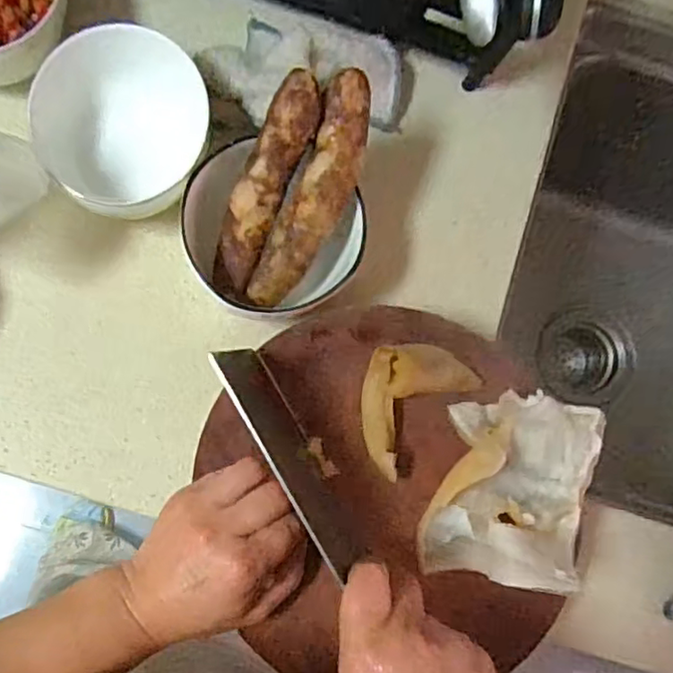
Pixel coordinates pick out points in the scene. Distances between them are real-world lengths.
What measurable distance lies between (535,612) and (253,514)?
0.20 m

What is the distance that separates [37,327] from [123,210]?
0.10 meters

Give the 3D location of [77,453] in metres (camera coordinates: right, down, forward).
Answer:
(-0.178, 0.081, 0.389)

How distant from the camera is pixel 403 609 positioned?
30.0cm

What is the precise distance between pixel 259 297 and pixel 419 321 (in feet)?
0.35

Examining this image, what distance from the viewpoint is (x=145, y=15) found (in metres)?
0.48

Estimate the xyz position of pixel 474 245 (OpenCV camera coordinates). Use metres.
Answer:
(0.092, -0.057, 0.497)

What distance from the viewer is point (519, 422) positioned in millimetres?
417

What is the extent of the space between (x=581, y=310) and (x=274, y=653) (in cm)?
57.3

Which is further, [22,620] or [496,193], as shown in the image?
[496,193]

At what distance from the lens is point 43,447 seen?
0.39m

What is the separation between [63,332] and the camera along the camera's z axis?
1.343 feet

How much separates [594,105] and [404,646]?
640 mm

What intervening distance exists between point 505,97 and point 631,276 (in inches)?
13.55

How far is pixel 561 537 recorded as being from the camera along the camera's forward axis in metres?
0.39

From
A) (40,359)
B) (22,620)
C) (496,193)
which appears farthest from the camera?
(496,193)

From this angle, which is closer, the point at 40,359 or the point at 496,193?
the point at 40,359

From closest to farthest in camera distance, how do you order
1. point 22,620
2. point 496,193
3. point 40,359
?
1. point 22,620
2. point 40,359
3. point 496,193

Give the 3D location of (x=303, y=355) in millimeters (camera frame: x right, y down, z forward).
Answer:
(-25, 16, 405)

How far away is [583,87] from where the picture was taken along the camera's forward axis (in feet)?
2.46

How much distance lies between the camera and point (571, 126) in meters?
0.77

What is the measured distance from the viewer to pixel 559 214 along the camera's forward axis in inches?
31.18
